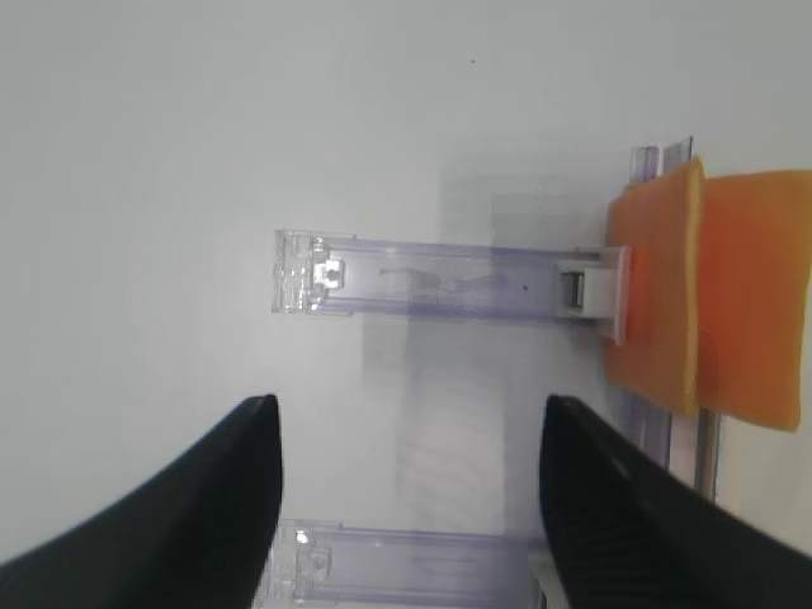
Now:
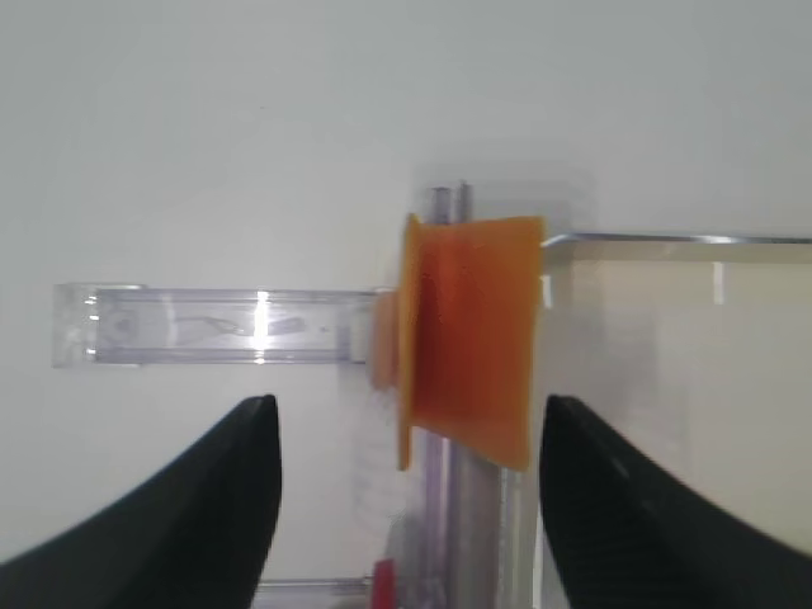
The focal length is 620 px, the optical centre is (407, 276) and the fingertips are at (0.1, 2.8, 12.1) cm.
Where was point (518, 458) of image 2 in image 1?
[789, 412]
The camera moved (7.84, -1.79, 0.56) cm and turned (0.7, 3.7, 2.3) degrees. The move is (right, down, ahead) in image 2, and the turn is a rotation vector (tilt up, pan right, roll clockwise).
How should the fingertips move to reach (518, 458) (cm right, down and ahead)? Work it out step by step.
Match in image 1: (789, 412)
Lens distortion: small
With the camera's turn undone = (789, 412) rotated by (-0.7, -3.7, -2.3) degrees = (742, 401)
Shift in x = 742 - 518 = 224 px
Pixels from centre = 742 - 407 = 335 px
Depth = (focal length * move right - pixels from centre * move ahead) / shift = (620 * 7.84 - 335 * 0.56) / 224 = (4860.8 - 187.6) / 224 = 4673.2 / 224 = 20.9 cm
Right of the camera = (x - centre x) * depth / focal length = (518 - 407) * 20.9 / 620 = 3.7 cm
Down from the camera = (y - centre y) * depth / focal length = (458 - 276) * 20.9 / 620 = 6.1 cm
Offset = (right, down, depth) - fingertips = (3.7, 6.1, 20.9) - (0.1, 2.8, 12.1) = (3.6, 3.3, 8.8) cm
If I closed now, would that point be between the fingertips? no
